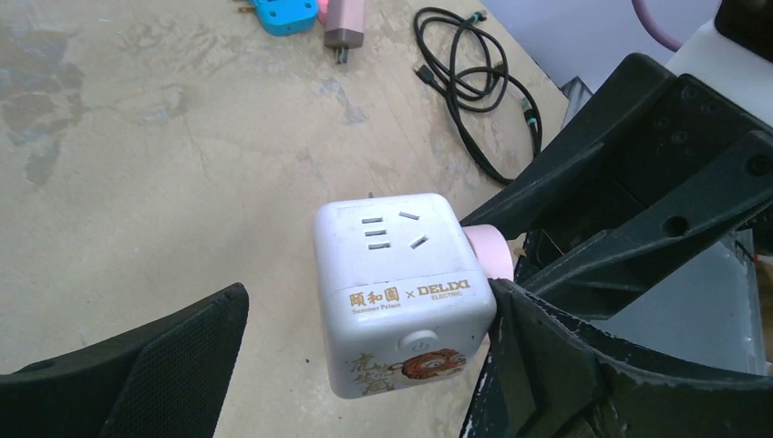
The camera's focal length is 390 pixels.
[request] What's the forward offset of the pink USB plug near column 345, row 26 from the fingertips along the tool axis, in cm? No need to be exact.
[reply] It's 30 centimetres.
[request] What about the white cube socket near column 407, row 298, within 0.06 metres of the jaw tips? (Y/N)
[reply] Y.
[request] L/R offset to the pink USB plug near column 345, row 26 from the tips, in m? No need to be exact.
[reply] 0.04 metres left to line up with the pink USB plug near column 345, row 26.
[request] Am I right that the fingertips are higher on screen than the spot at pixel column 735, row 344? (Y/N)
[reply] Y.
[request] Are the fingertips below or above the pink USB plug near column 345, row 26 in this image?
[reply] The fingertips appear below the pink USB plug near column 345, row 26 in the image.
